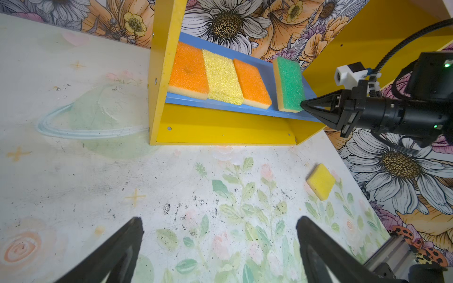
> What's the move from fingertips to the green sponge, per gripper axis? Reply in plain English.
16.2 cm right, 2.3 cm up and 30.5 cm forward in the gripper frame.
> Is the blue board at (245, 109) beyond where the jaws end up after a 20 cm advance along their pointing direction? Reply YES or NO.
YES
